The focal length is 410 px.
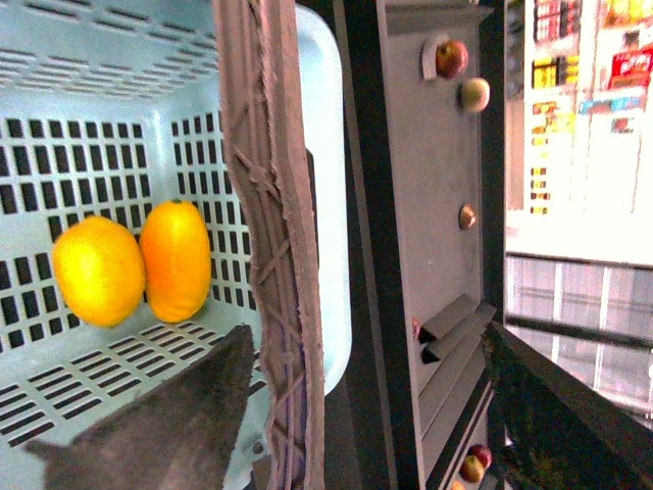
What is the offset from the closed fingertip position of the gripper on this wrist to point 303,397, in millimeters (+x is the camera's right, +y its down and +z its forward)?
(-15, 16, 3)

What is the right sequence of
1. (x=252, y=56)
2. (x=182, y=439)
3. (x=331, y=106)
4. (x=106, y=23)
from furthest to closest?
(x=331, y=106), (x=106, y=23), (x=252, y=56), (x=182, y=439)

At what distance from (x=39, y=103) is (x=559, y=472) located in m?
0.374

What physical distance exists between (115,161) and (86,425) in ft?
0.701

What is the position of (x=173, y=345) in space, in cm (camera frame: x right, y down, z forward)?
(-13.4, 8.4, 36.0)

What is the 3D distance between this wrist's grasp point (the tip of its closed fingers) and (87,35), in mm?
228

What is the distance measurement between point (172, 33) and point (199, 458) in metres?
0.239

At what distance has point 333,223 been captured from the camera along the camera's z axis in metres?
0.323

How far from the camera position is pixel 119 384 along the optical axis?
30.7 cm

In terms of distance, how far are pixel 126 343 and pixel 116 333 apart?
0.044 ft

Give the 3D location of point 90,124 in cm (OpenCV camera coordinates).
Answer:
(-19.5, -10.4, 33.4)

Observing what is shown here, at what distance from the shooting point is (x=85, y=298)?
1.002ft

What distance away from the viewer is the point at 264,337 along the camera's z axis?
98 mm

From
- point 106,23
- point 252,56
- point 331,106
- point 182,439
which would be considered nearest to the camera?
point 182,439

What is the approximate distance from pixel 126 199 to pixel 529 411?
1.208 ft

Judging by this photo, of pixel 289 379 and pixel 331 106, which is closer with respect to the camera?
pixel 289 379

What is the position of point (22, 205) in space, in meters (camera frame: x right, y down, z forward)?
(-0.228, -0.034, 0.303)

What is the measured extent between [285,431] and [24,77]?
0.290m

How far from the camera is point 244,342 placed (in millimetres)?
89

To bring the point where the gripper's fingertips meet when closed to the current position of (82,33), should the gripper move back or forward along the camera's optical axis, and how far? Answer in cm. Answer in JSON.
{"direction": "forward", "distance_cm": 11.4}

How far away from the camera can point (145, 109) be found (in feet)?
1.195

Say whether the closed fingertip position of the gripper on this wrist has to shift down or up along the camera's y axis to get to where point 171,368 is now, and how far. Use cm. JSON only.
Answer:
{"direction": "down", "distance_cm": 7.4}

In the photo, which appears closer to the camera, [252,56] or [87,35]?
[252,56]

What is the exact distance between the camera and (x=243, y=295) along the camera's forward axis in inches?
15.09

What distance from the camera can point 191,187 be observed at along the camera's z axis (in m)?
0.382

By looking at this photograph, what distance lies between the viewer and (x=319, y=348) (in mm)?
108

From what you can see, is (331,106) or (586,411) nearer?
(586,411)
